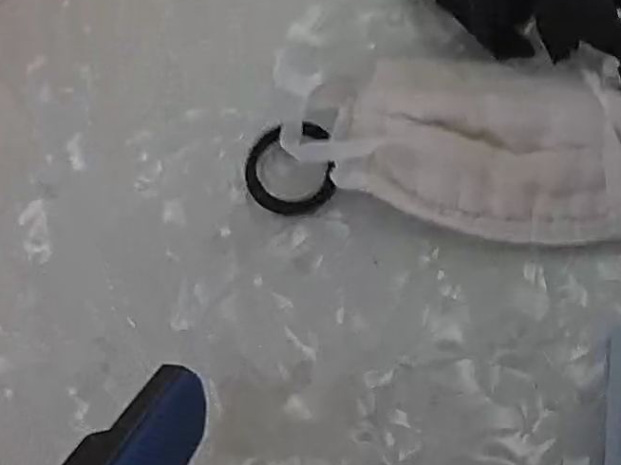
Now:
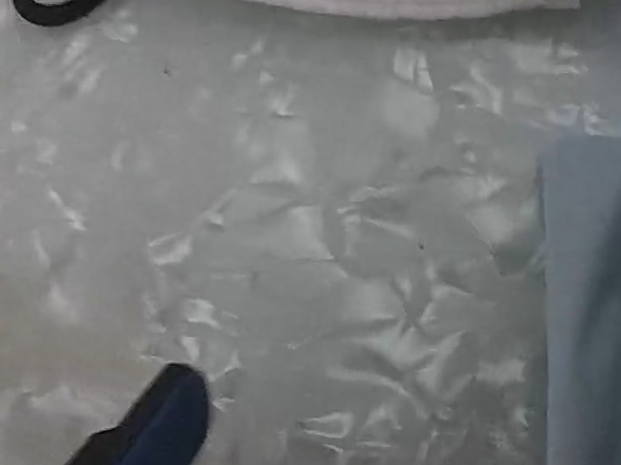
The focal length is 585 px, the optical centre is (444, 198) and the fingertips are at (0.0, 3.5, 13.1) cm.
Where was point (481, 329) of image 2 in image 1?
[567, 437]
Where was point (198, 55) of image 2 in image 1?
[395, 253]
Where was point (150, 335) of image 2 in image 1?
[361, 428]
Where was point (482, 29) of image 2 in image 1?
[579, 250]
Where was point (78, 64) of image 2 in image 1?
[305, 246]
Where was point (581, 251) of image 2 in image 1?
out of view
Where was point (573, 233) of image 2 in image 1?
out of view
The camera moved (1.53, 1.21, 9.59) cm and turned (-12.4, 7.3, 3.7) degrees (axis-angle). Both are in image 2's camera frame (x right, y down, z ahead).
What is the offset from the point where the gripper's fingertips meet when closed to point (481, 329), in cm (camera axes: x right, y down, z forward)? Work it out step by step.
Same point in image 1: (567, 437)
Lens distortion: too large to triangulate
Depth ≈ 13.2 cm
Right of the camera = (x - centre x) · depth / focal length = (481 - 444) · 13.2 / 585 = 0.8 cm
Down from the camera = (y - centre y) · depth / focal length = (329 - 198) · 13.2 / 585 = 3.0 cm
Offset = (right, down, depth) - fingertips = (0.8, 3.0, 13.2) - (0.0, 3.5, 13.1) = (0.8, -0.5, 0.1) cm
Between the fingers? yes
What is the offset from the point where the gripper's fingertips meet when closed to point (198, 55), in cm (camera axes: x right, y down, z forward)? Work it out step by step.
Same point in image 1: (395, 253)
Lens distortion: too large to triangulate
Depth ≈ 14.8 cm
Right of the camera ≈ -6.8 cm
Down from the camera ≈ -3.9 cm
Offset = (right, down, depth) - fingertips = (-6.8, -3.9, 14.8) - (0.0, 3.5, 13.1) = (-6.8, -7.4, 1.7) cm
Between the fingers? no
